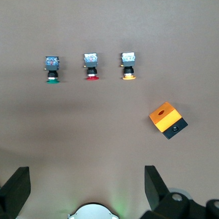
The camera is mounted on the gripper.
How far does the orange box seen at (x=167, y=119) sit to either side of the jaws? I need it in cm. About 20.4 cm right, I think.
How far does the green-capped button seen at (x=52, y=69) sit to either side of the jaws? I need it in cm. About 12.0 cm left, I think.
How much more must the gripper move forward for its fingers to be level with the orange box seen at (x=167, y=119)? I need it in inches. Close to 14.9 in.
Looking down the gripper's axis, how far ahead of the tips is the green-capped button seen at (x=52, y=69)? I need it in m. Roughly 0.405 m.
